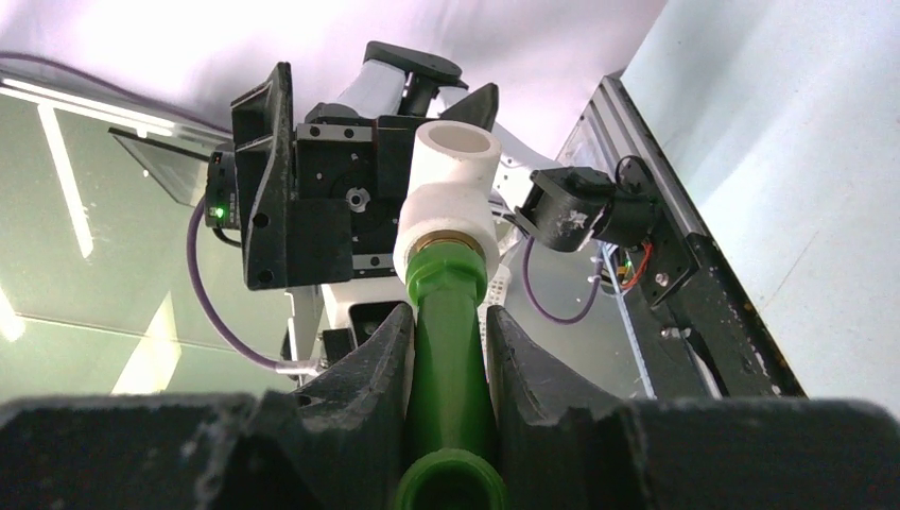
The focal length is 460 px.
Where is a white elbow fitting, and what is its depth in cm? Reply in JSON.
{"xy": [445, 209], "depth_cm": 16.1}
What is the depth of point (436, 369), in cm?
11.2
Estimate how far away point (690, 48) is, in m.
0.534
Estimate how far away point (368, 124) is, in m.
0.286
